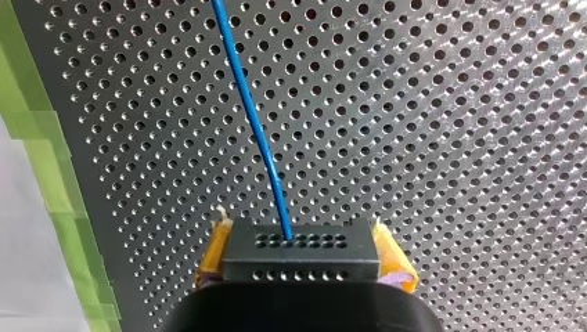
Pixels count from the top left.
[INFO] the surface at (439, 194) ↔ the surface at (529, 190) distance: 8 centimetres
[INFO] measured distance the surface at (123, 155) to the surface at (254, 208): 13 centimetres
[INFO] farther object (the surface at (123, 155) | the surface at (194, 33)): The surface at (123, 155)
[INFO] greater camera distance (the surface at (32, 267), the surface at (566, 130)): The surface at (32, 267)
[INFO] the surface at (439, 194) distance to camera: 40 centimetres
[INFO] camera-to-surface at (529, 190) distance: 39 centimetres
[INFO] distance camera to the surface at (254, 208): 41 centimetres
